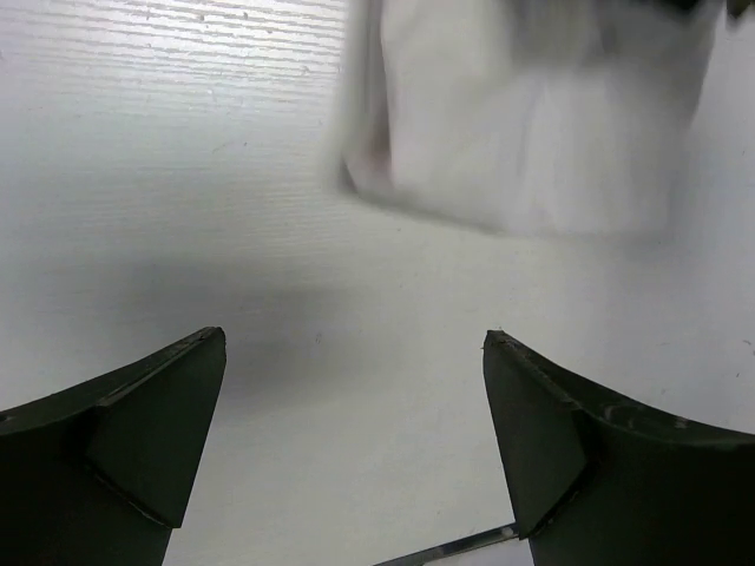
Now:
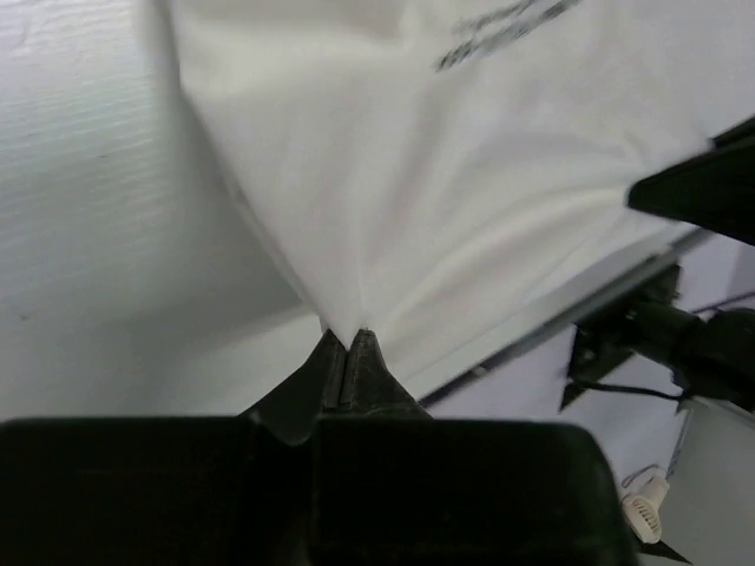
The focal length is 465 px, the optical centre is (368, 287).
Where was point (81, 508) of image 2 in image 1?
on the gripper
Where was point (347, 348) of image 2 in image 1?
on the gripper
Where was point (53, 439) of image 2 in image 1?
on the gripper
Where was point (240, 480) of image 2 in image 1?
on the gripper
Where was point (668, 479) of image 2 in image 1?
out of view
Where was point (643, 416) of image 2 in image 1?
out of view
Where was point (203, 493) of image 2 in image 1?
on the gripper
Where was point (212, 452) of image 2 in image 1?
on the gripper
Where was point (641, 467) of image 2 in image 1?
out of view
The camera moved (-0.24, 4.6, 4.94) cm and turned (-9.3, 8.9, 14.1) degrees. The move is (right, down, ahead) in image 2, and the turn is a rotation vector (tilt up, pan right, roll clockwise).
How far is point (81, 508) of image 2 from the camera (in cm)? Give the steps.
Same point in image 1: it moves with the camera, so can't triangulate
Depth by eye ~ 3.1 cm
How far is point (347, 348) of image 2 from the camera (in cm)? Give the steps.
Same point in image 1: it moves with the camera, so can't triangulate
Depth by eye ~ 12.3 cm
